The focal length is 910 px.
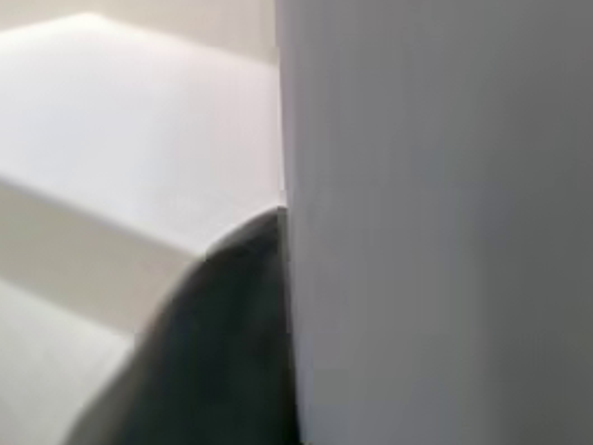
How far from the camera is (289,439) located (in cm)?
6.1

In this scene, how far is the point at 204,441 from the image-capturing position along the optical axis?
5.8 centimetres

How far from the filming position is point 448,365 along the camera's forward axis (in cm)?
5.3

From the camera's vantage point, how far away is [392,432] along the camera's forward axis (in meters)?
0.058

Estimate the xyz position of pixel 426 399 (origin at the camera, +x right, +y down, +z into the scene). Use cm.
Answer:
(0.8, 1.1, 5.5)

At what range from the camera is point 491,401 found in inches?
2.09

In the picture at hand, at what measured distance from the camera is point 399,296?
54mm

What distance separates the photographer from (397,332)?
0.054 m

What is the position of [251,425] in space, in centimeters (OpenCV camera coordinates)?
(-0.3, 1.3, 5.9)

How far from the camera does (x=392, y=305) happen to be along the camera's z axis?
0.054m

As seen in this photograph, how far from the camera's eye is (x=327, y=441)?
0.061m
